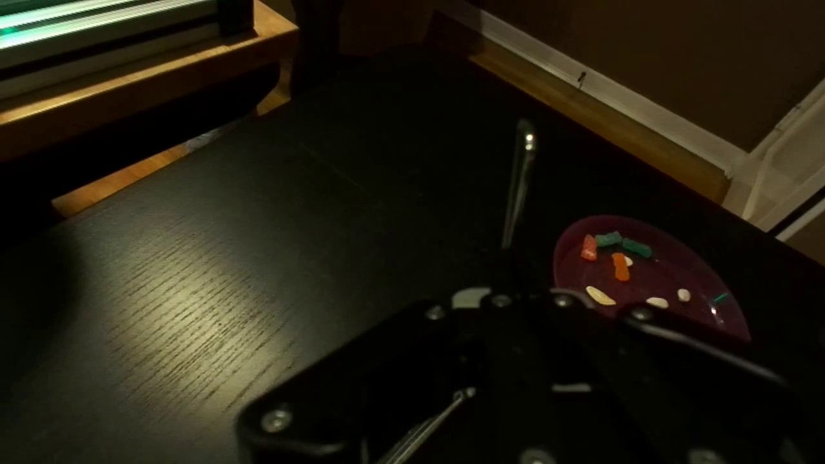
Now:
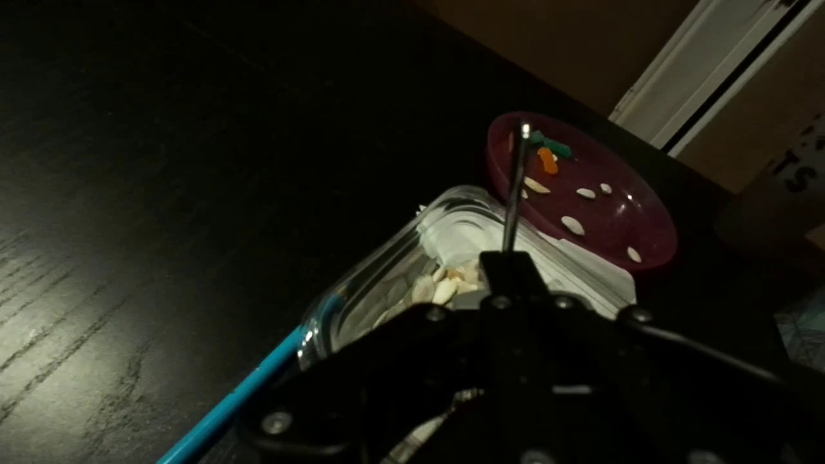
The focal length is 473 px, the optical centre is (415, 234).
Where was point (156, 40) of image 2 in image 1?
[287, 173]
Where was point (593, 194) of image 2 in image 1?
[665, 304]
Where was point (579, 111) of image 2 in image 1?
[677, 194]
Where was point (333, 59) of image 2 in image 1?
[426, 169]
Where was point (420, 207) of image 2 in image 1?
hidden
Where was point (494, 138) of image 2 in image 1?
[564, 247]
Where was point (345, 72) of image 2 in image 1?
[434, 181]
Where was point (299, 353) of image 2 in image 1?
out of view
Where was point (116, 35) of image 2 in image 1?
[260, 174]
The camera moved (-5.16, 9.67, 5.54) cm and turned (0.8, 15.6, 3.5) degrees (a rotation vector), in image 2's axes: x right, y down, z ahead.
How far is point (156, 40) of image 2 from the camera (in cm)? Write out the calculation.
Match in image 1: (287, 173)
Lens distortion: small
Corrected for the turn = (287, 173) rotated by (-0.8, -15.6, -3.5) degrees = (130, 186)
Disparity in y = 186 - 40 = 146 px
Pixels from centre = 186 - 234 = -48 px
Depth = (focal length * move down - pixels from centre * move ahead) / disparity = (473 * 9.67 - (-48) * 5.54) / 146 = (4573.91 - (-265.92)) / 146 = 4839.83 / 146 = 33.1 cm
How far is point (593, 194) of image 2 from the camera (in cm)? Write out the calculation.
Match in image 1: (665, 304)
Lens distortion: small
Corrected for the turn = (665, 304) rotated by (-0.8, -15.6, -3.5) degrees = (522, 293)
Disparity in y = 293 - 194 = 99 px
Pixels from centre = 293 - 234 = 59 px
Depth = (focal length * move down - pixels from centre * move ahead) / disparity = (473 * 9.67 - 59 * 5.54) / 99 = (4573.91 - 326.86) / 99 = 4247.05 / 99 = 42.9 cm
